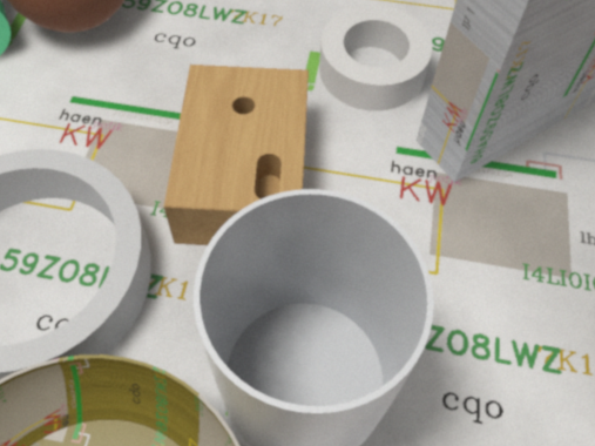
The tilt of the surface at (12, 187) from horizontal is 90 deg.
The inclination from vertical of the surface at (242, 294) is 1 deg.
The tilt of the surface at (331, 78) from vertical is 0 deg.
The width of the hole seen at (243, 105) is 1.0 cm.
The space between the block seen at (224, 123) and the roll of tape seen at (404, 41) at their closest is 1.7 cm.
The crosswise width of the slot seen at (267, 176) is 1.0 cm.
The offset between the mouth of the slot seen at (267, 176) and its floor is 1.6 cm.
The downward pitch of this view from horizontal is 61 deg.
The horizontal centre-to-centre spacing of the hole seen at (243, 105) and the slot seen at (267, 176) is 3.8 cm.
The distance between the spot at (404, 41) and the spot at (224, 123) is 10.8 cm.
